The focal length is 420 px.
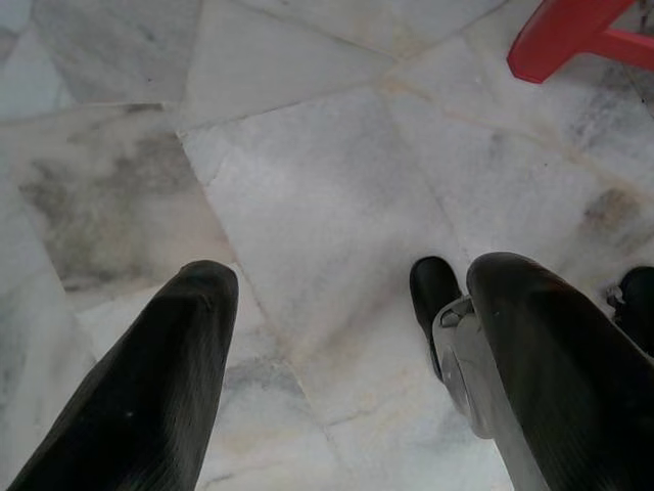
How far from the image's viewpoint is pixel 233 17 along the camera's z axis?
667 millimetres

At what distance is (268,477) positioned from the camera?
2.191 ft

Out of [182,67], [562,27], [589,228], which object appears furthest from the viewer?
[182,67]

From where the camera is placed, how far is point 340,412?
65.1 cm

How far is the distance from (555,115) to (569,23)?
0.513 ft

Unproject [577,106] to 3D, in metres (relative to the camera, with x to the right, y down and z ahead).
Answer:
(0.363, -0.202, 0.608)

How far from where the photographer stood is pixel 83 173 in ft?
2.33

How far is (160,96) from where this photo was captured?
68.6 cm

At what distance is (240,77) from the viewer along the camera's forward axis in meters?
0.67

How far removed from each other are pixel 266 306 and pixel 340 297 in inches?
4.75

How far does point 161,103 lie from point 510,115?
0.55 metres

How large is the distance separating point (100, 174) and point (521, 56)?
0.69m

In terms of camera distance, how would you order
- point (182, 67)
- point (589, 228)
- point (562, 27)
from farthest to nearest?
point (182, 67)
point (589, 228)
point (562, 27)

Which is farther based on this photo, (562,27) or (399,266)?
(399,266)

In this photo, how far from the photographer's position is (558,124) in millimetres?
611

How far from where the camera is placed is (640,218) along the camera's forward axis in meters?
0.60

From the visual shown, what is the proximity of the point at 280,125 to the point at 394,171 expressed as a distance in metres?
0.19

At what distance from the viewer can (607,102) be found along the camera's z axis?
60.3 cm

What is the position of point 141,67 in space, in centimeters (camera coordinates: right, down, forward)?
(-31.6, -29.7, 69.2)

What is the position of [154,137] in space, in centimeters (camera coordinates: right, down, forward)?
(-29.1, -17.8, 68.8)

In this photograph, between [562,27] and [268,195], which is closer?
[562,27]

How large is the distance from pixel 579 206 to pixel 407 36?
0.36m
